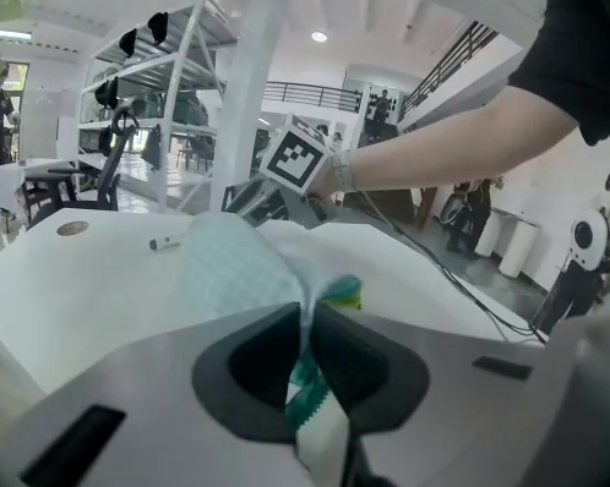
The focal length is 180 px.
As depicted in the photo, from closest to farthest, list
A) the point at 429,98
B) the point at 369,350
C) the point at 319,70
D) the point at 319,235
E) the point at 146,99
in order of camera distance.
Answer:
the point at 369,350 < the point at 319,235 < the point at 146,99 < the point at 429,98 < the point at 319,70

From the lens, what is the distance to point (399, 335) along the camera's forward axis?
0.074m

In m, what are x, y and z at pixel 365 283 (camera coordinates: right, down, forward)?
(0.092, 0.062, 0.278)

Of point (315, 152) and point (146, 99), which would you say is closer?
point (315, 152)

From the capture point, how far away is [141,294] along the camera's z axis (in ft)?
0.500

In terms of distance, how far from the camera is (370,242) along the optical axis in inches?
17.32

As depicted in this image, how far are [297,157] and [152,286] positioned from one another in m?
0.217

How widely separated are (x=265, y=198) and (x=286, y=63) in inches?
303.33

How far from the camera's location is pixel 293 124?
7.05 inches

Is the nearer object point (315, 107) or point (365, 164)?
point (365, 164)

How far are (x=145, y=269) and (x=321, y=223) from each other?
254mm

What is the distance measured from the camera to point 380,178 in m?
0.221

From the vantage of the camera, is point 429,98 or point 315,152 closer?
point 315,152

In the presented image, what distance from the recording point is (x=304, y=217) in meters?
0.283

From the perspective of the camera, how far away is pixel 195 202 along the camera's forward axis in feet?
6.140

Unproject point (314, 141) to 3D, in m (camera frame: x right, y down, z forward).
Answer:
(0.011, -0.117, 0.191)

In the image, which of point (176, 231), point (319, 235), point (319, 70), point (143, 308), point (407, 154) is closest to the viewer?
point (143, 308)

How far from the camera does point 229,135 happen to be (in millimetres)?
1156

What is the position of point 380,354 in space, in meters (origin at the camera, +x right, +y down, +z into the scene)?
(0.032, 0.048, 0.072)

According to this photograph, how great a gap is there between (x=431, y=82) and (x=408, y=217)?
3487mm

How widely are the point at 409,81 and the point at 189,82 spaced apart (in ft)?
23.430

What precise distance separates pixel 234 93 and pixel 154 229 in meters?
1.335

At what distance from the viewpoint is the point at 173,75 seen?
653mm
